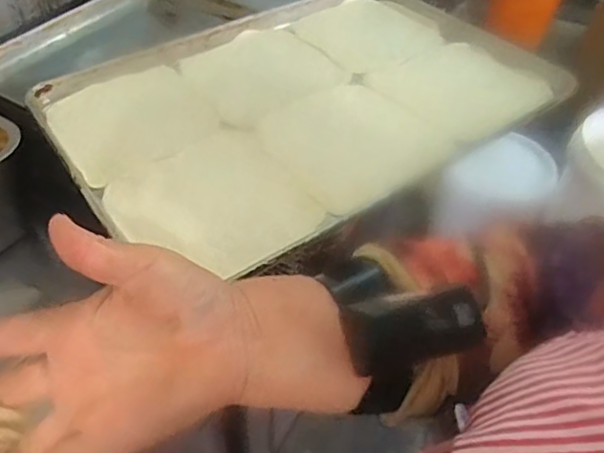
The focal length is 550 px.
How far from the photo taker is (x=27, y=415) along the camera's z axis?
277mm

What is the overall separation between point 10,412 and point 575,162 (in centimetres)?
117.5

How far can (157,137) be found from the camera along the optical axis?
62.7cm

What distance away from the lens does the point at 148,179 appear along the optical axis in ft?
1.910

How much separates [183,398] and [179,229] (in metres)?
0.281

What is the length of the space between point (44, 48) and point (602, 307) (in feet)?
2.748

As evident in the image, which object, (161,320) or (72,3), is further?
(72,3)

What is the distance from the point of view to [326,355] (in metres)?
0.300

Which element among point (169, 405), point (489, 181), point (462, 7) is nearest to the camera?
point (169, 405)

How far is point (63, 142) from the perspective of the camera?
605 mm

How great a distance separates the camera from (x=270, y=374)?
292 millimetres

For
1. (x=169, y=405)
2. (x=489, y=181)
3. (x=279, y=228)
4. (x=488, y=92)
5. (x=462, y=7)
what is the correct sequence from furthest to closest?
(x=462, y=7)
(x=489, y=181)
(x=488, y=92)
(x=279, y=228)
(x=169, y=405)

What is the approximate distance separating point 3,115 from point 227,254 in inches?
14.22

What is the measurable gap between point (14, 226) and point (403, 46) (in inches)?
23.64

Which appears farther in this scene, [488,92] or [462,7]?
[462,7]

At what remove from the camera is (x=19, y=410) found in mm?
276

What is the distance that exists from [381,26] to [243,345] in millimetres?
685

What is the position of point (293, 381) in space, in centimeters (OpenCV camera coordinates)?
(-0.5, 7.9, 29.6)

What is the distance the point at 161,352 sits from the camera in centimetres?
27.7

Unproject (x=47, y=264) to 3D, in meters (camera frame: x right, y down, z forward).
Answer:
(-0.346, 0.051, 0.744)

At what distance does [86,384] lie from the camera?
0.282 metres

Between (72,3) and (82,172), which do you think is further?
(72,3)

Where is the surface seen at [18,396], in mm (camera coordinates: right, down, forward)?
(-139, 83, 275)
